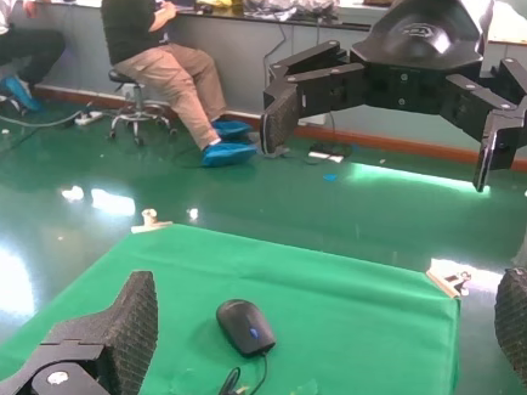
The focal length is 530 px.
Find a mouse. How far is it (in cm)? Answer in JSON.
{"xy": [245, 326], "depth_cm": 71.4}
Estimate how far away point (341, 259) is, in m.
0.913
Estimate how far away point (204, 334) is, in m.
0.739
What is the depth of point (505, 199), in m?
2.908
